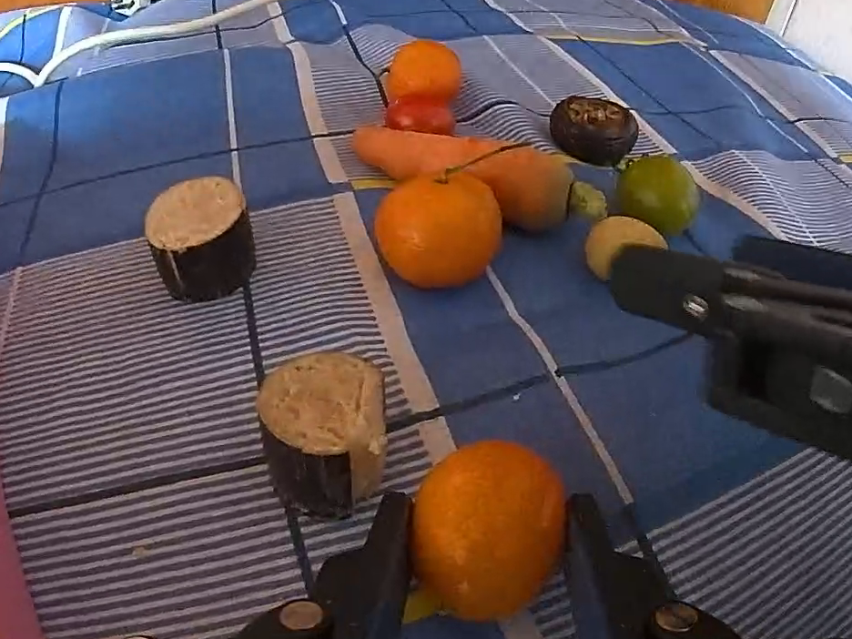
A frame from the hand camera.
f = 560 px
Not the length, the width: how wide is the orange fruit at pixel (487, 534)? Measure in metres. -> 0.031
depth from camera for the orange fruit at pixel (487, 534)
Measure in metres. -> 0.101
